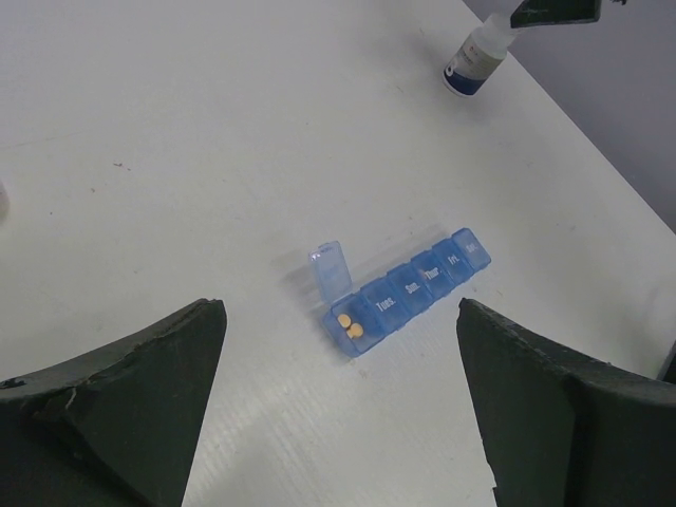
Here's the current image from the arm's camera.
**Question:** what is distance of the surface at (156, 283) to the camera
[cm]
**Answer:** About 26.6 cm.

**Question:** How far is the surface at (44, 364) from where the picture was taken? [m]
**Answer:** About 0.222 m.

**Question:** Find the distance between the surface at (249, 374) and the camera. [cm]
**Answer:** It's roughly 26.3 cm from the lens.

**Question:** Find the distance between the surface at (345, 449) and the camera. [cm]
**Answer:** The surface at (345, 449) sits about 26.5 cm away.

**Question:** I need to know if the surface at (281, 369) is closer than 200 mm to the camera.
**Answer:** no

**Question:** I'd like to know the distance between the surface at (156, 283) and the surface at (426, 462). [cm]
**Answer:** Roughly 21.7 cm in a straight line.

